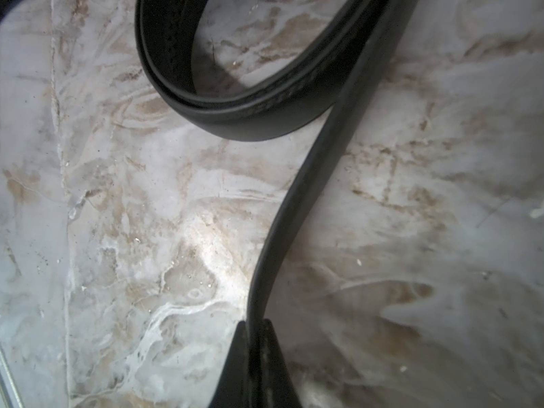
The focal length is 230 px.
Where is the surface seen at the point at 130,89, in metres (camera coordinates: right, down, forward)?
(-0.094, -0.071, 0.144)

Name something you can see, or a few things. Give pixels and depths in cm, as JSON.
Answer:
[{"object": "counter", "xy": [145, 230], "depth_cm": 13.5}]

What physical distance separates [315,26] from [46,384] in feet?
0.93

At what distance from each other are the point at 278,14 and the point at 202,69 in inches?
1.91

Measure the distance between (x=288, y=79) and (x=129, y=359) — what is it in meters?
0.17

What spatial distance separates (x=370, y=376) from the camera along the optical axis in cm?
9.7

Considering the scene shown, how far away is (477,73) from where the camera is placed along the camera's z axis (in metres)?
0.09

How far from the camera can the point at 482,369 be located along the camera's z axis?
3.45 inches

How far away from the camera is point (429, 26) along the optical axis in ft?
0.32

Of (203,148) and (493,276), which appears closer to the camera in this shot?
(493,276)

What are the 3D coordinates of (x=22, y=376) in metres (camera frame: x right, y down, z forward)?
(-0.200, 0.129, 0.167)

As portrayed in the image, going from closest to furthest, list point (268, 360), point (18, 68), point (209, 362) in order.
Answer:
point (268, 360) < point (209, 362) < point (18, 68)

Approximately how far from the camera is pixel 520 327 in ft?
0.28

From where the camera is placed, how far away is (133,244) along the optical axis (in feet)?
0.45

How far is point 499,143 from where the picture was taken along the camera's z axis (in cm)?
8.9

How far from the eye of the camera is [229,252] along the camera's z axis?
0.387ft

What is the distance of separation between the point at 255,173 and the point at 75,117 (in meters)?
0.15
